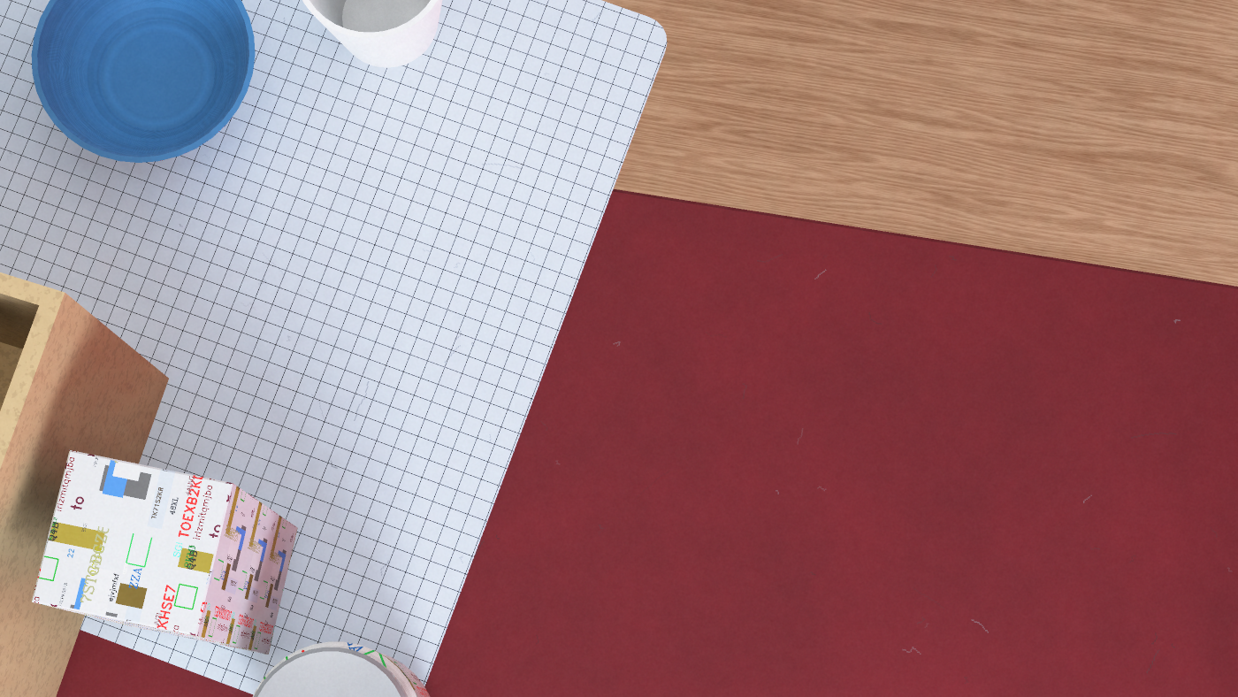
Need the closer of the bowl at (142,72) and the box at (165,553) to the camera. The box.
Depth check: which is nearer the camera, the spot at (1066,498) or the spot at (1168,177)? The spot at (1066,498).
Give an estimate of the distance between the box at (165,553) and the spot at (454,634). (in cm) 22.8 centimeters.
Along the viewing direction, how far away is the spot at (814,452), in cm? 113.6 centimeters.
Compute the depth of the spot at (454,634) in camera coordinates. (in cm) 111.8 centimeters.
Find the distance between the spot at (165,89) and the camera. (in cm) 116.5 centimeters.
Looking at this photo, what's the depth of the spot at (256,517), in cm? 100.5 centimeters.
